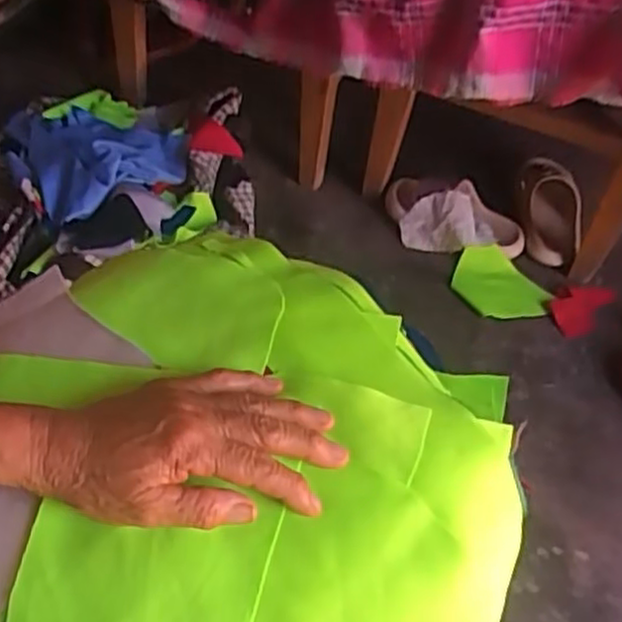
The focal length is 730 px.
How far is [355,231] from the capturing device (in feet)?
4.00

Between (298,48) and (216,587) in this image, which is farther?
(298,48)

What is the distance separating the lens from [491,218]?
1193 mm

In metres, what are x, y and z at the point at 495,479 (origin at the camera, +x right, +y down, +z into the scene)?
(0.110, 0.102, 0.441)

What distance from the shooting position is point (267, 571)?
0.37m

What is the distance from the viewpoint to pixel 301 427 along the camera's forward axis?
0.41 m

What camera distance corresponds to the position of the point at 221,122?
1182 millimetres

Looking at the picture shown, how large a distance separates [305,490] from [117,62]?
3.618 feet

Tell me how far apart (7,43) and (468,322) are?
960 millimetres

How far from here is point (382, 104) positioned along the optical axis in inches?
41.95

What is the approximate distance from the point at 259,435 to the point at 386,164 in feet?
2.79

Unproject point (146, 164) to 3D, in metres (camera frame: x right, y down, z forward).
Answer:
(-0.252, -0.218, 1.132)

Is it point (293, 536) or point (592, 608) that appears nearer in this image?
point (293, 536)

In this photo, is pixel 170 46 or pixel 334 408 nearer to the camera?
pixel 334 408

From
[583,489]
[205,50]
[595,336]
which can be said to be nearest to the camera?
[583,489]

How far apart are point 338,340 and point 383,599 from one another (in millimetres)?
161

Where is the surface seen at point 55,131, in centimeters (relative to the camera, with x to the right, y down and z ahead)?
(-40.9, -28.4, 119.0)

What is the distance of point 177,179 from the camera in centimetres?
114.2

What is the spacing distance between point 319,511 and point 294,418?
0.178 ft

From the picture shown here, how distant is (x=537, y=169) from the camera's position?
49.24 inches

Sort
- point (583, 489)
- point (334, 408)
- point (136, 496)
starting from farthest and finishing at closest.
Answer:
point (583, 489), point (334, 408), point (136, 496)

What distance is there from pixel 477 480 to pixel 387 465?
0.192 ft

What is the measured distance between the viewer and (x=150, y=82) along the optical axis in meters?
1.42
